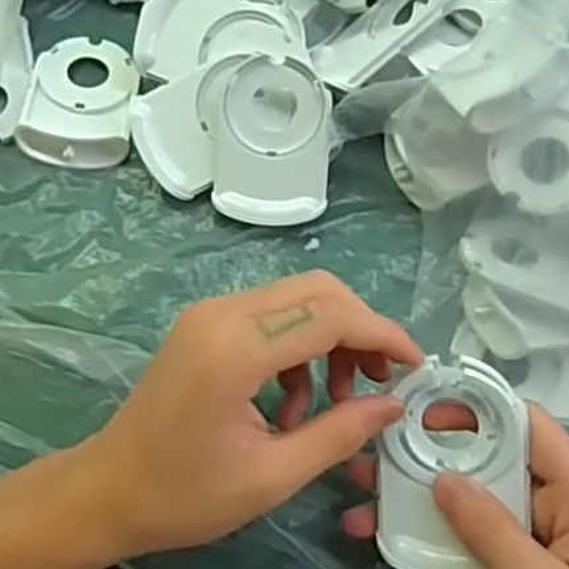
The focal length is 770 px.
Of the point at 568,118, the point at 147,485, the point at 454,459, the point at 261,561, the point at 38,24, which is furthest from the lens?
the point at 38,24

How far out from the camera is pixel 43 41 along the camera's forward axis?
0.452 m

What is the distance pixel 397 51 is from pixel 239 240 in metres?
0.126

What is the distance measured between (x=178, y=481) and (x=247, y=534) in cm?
8.0

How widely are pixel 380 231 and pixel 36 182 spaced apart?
18.4 cm

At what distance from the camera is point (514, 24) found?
0.370 m

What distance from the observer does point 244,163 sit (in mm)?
395

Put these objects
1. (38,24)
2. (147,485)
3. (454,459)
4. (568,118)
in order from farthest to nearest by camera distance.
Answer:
(38,24), (568,118), (454,459), (147,485)

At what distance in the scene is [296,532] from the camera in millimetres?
336

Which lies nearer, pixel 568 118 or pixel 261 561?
pixel 261 561

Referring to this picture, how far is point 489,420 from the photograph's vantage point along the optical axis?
29.6 cm

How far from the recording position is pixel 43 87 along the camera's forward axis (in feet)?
1.386

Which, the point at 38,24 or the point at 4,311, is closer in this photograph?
the point at 4,311

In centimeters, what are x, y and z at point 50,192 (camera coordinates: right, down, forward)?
(-12.3, -4.9, 40.4)

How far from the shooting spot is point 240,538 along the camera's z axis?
0.339m

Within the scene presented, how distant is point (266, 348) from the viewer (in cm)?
26.6

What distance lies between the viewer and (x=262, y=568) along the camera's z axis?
0.337 m

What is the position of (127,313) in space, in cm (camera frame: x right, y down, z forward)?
(-7.6, 1.3, 37.6)

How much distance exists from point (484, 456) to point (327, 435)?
0.209 feet

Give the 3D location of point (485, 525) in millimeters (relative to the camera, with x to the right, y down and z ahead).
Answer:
(72, 86, 287)

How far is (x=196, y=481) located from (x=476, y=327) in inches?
6.71

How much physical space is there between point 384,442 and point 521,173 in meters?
0.151
